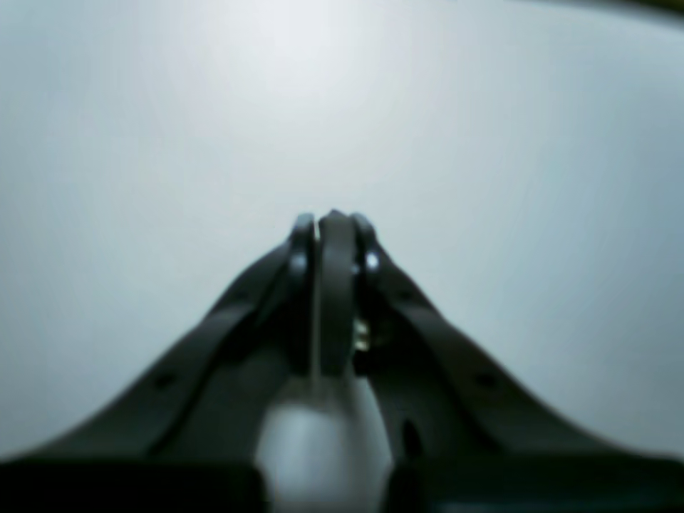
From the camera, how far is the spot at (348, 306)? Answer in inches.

The spot at (348, 306) sits about 3.8 in away.

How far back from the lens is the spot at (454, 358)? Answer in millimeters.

The depth is 68 mm.

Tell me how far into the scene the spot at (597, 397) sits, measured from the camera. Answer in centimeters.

Somewhere near 13.9 cm.

